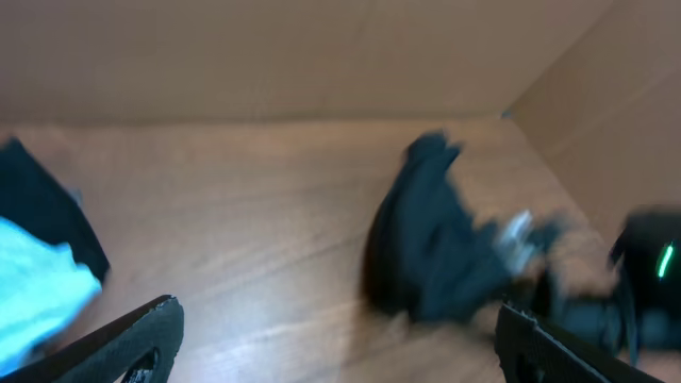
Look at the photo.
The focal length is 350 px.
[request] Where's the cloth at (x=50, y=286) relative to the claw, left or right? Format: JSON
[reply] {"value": "left"}
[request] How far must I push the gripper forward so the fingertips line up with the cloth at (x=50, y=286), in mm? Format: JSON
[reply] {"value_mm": 154}
